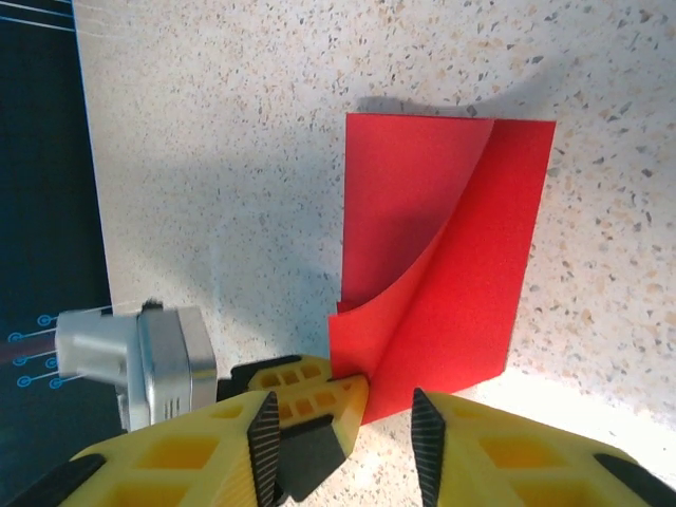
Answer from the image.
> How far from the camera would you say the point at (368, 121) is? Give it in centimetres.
20 cm
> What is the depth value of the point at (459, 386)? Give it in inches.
7 in
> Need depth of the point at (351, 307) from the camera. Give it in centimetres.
23 cm
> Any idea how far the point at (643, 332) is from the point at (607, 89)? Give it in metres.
0.08 m
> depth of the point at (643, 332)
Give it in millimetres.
132 mm
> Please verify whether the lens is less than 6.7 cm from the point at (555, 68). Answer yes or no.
no
